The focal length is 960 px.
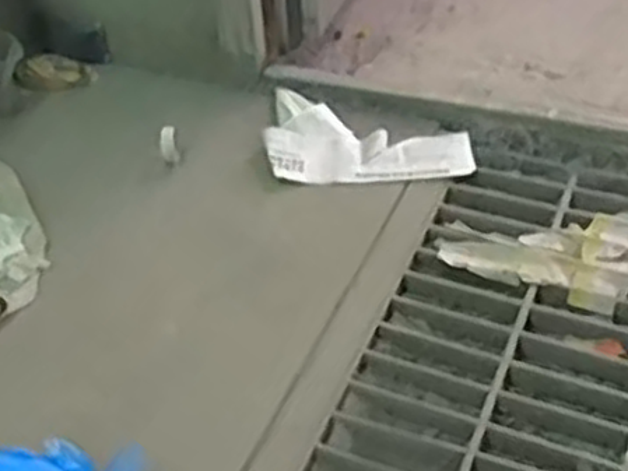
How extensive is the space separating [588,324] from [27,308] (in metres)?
0.553

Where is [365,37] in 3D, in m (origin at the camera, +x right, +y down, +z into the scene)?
(0.077, -0.296, 1.453)

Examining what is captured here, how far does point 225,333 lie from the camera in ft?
3.053

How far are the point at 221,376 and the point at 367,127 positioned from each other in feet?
1.310

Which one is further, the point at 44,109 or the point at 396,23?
the point at 396,23

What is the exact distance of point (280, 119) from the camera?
1.161 meters

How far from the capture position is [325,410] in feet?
2.815

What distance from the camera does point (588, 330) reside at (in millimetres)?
934

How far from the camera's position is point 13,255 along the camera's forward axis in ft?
3.291

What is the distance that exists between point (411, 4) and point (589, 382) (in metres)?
0.851

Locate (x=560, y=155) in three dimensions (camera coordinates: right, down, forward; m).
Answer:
(0.275, -0.089, 1.092)

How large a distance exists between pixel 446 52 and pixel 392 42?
0.325 feet

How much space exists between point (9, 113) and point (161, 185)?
0.895 ft

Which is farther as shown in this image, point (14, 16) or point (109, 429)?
point (14, 16)

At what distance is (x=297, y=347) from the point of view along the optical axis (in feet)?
2.996

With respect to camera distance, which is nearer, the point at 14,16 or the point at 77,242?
the point at 77,242

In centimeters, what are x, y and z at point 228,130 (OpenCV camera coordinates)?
(-10.3, -12.6, 116.6)

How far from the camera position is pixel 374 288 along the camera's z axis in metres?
0.970

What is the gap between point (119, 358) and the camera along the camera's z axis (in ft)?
3.008

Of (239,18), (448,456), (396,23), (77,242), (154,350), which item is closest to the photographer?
(448,456)

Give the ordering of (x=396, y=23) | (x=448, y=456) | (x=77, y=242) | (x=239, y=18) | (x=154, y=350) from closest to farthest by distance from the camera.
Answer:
1. (x=448, y=456)
2. (x=154, y=350)
3. (x=77, y=242)
4. (x=239, y=18)
5. (x=396, y=23)

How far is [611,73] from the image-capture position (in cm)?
126.1

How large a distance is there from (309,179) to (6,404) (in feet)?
1.364
